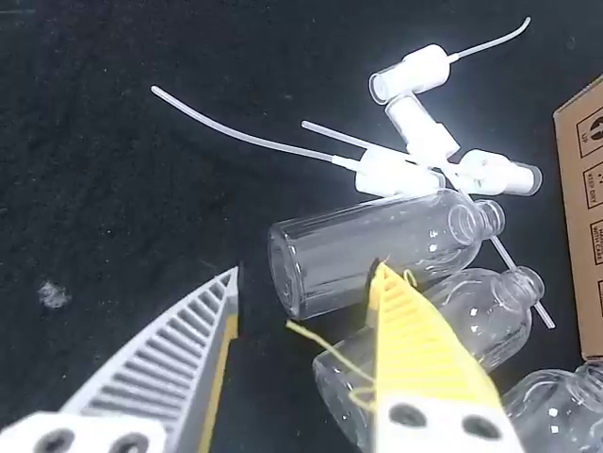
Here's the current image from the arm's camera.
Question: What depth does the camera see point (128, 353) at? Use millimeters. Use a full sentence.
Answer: From where the picture was taken, point (128, 353) is about 98 millimeters away.

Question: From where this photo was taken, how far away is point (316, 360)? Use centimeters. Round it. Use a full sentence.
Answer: From the viewpoint of this photo, point (316, 360) is 18 centimeters away.

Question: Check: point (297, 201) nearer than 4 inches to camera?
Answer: no

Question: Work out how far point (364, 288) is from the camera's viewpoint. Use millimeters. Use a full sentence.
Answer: Point (364, 288) is at a depth of 179 millimeters.

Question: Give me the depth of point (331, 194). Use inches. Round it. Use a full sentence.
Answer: The distance between the lens and point (331, 194) is 9 inches.

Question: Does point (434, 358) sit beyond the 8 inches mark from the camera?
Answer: no

